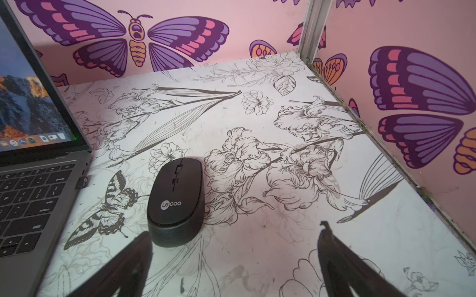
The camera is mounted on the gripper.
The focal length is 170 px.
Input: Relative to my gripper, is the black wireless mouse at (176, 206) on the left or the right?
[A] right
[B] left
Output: B
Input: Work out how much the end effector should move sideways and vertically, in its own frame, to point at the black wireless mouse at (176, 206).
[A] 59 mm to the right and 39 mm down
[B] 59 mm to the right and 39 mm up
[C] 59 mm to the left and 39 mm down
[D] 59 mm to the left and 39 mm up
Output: C
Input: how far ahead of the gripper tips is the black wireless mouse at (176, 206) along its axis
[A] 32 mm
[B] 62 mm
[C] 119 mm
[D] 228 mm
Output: B
